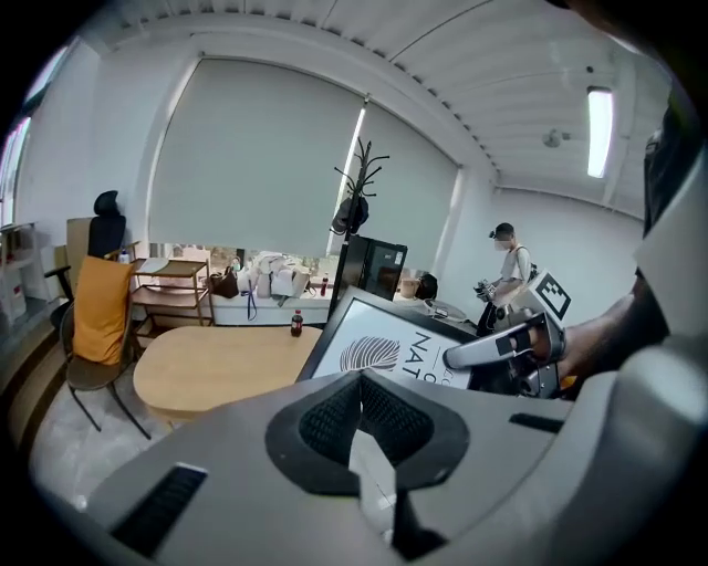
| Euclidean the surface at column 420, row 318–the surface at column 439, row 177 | 2.60 meters |
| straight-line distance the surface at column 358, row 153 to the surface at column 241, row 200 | 1.22 meters |
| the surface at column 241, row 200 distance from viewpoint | 1.19 meters |
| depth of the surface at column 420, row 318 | 0.20 meters |
